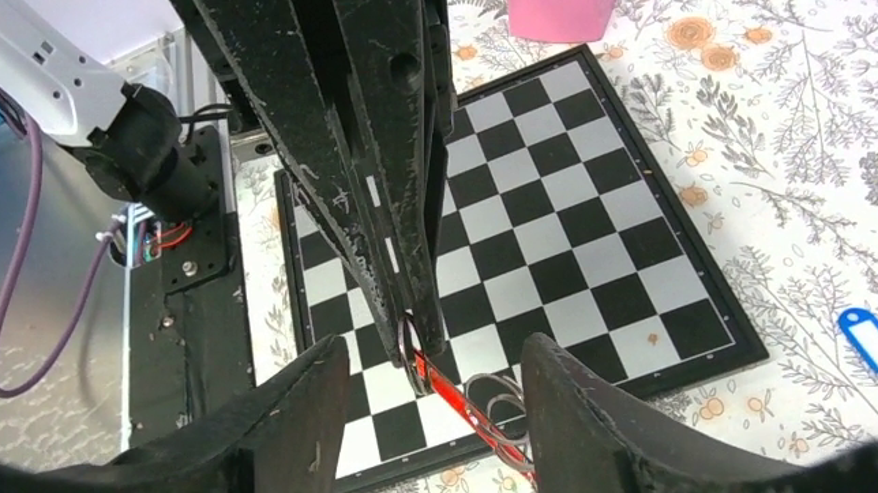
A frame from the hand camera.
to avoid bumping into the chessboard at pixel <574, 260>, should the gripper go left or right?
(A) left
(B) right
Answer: A
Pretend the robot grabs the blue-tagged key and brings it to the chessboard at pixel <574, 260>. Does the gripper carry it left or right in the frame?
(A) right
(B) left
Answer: B
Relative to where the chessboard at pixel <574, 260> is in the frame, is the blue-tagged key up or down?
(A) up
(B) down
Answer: B
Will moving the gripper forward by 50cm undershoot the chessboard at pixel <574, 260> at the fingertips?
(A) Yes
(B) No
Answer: B
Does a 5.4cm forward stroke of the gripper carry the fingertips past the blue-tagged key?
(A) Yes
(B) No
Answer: B
